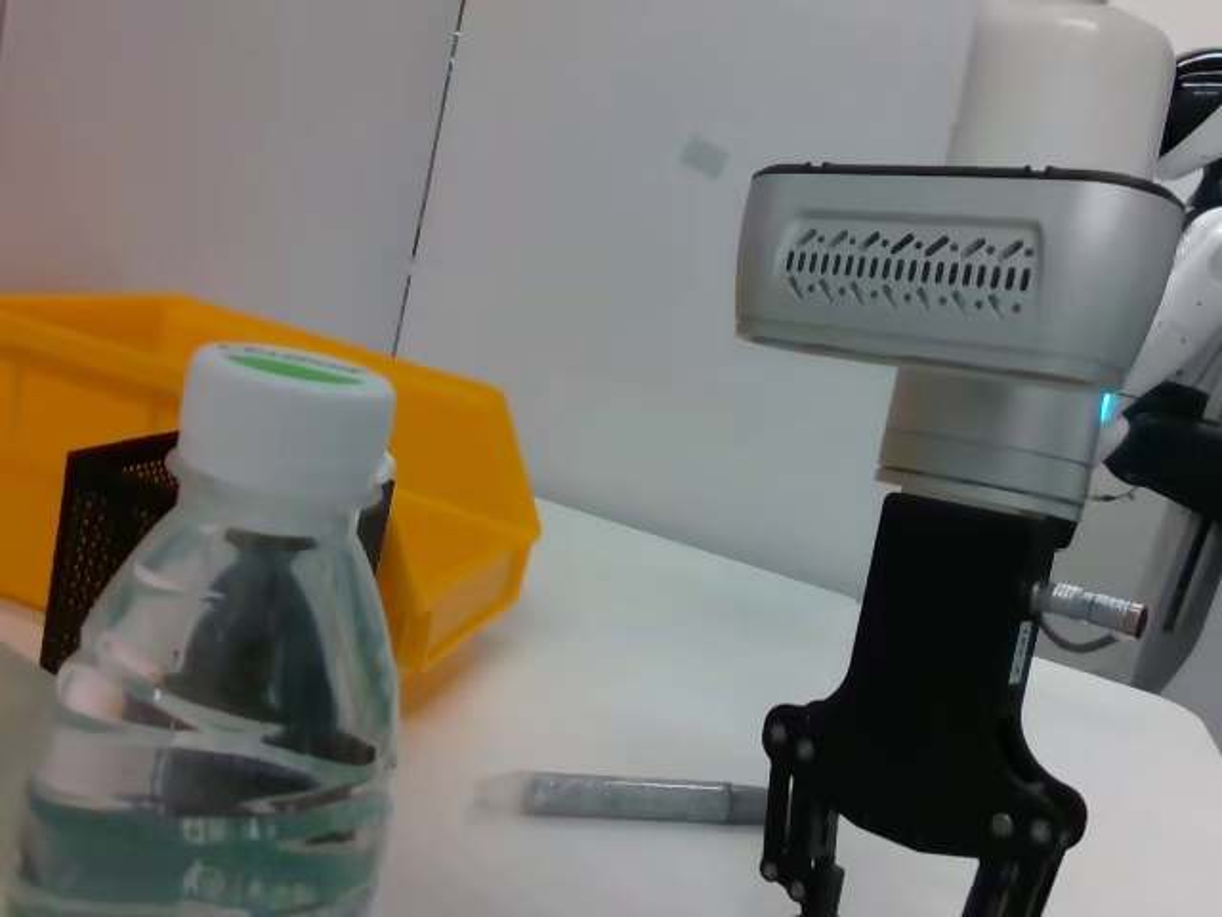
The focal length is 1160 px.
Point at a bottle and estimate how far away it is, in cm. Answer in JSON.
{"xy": [210, 774], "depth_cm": 17.6}
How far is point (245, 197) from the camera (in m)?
0.650
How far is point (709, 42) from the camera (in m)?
0.782
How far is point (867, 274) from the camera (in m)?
0.264
